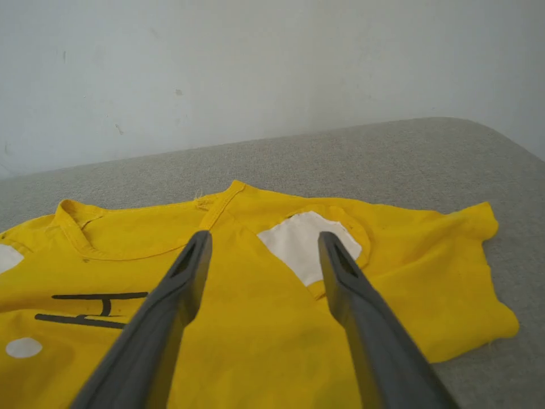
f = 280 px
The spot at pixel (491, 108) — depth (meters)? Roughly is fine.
0.49 meters
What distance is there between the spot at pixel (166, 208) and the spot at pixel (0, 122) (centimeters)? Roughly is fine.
45 centimeters
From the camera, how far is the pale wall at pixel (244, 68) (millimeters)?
428 millimeters
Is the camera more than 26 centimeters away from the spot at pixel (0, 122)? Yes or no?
Yes
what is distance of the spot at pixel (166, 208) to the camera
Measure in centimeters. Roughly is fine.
25 centimeters
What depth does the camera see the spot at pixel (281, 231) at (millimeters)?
218 millimeters
